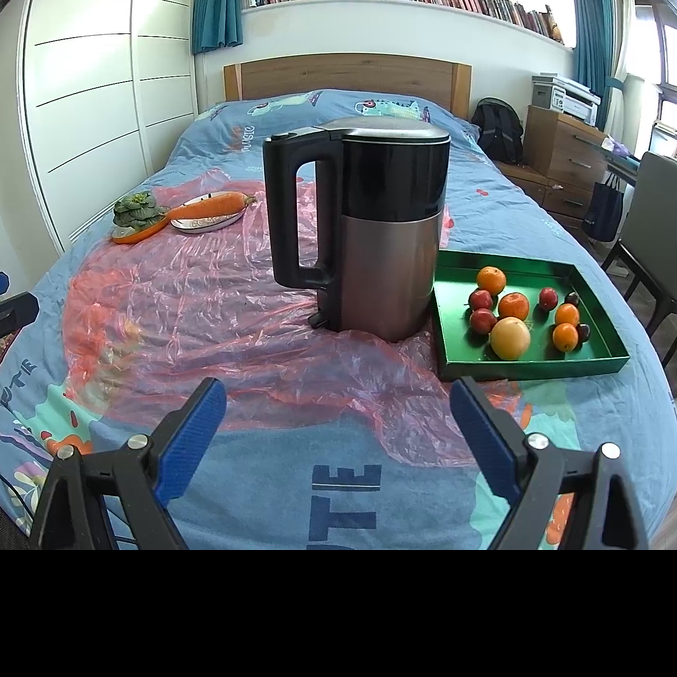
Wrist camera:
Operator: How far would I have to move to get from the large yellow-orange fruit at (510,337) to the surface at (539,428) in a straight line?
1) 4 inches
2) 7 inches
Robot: 1
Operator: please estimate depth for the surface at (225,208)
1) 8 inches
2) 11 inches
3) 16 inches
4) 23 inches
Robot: 4
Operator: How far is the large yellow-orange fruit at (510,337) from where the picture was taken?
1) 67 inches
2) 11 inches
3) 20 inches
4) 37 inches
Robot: 2
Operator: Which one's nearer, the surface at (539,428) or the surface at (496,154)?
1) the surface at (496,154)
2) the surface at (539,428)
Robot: 2
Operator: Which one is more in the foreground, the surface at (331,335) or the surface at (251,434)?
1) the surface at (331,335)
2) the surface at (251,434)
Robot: 2
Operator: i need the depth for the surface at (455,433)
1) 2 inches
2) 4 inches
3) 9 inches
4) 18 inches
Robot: 3
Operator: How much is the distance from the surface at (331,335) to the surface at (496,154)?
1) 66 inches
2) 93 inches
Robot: 1
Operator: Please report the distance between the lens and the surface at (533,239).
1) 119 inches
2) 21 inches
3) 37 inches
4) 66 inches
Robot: 2
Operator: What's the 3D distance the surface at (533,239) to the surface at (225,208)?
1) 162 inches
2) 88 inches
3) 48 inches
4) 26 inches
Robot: 4
